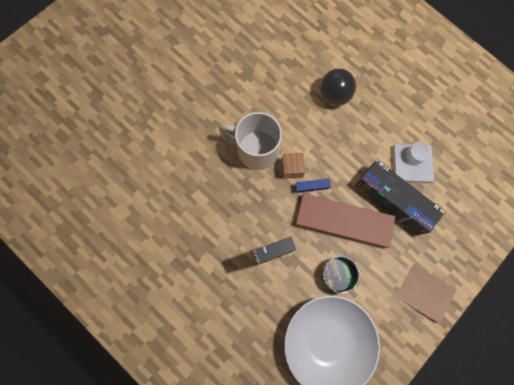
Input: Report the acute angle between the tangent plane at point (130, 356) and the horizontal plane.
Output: about 0°
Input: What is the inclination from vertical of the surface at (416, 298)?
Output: about 81°
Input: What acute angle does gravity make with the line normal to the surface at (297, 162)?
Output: about 0°
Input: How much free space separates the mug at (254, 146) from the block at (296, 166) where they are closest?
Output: about 0.9 centimetres
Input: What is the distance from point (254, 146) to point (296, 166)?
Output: about 10.1 centimetres
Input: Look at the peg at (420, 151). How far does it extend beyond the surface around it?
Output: about 3.3 centimetres
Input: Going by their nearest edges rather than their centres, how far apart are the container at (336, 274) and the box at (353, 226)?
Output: about 3.9 centimetres
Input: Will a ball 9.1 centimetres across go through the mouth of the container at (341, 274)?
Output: no
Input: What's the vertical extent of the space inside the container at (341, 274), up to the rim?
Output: about 2.8 centimetres
